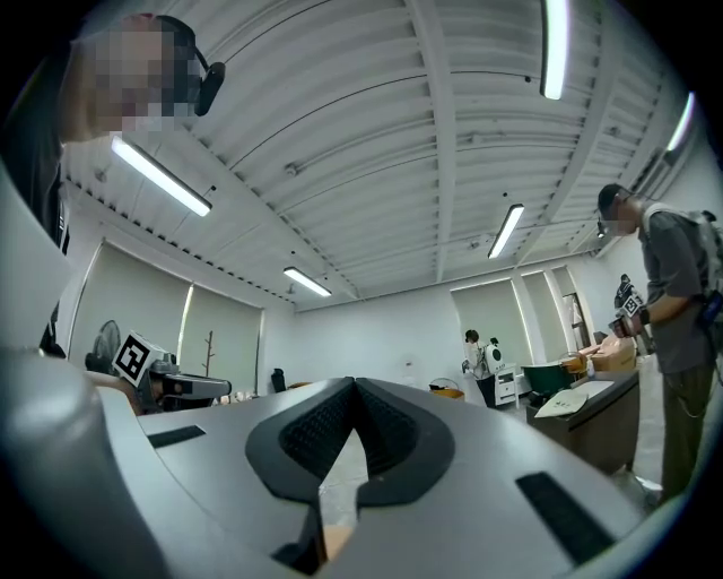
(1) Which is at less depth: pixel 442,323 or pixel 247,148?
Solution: pixel 247,148
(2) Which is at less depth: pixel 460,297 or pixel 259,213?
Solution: pixel 259,213
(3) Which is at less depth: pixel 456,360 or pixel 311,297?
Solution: pixel 456,360
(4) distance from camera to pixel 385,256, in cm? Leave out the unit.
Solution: 283
